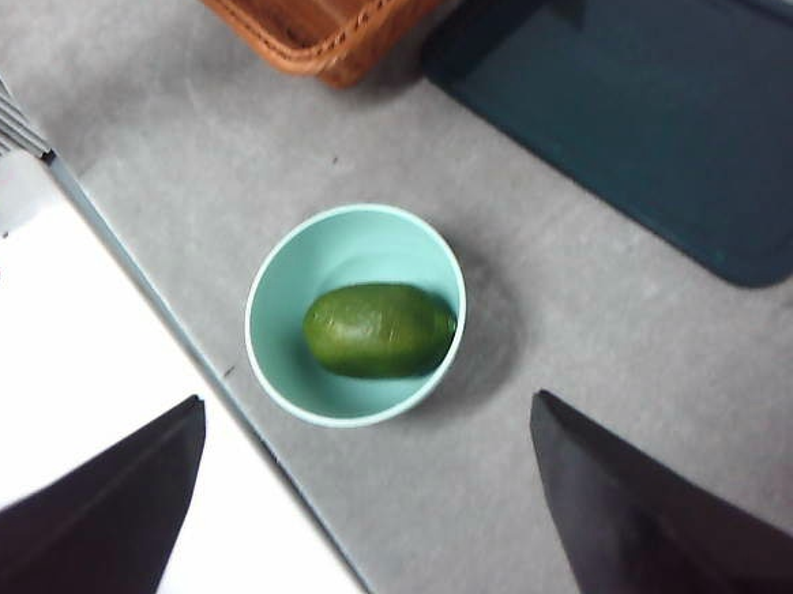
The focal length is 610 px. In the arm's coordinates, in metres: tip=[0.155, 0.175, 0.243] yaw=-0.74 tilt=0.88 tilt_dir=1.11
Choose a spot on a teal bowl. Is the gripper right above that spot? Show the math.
Teal bowl: pixel (278, 383)
Where the gripper would land: (505, 511)
Error right in the picture ~ -0.104 m
Error up in the picture ~ 0.059 m
Picture right, in the arm's axes = (cos(yaw), sin(yaw)) = (cos(-0.74), sin(-0.74)) = (0.738, -0.674)
Picture up, in the arm's axes = (-sin(yaw), cos(yaw)) = (0.674, 0.738)
Move = error right * picture right + error up * picture up = -0.104 * (0.738, -0.674) + 0.059 * (0.674, 0.738) = (-0.037, 0.114) m
New position = tip + move = (0.155, 0.175) + (-0.037, 0.114) = (0.118, 0.289) m
Distance to move = sqrt((-0.037)**2 + 0.114**2) = 0.120 m
Lined up (within 0.02 m)? 0.120 >= 0.02, so no
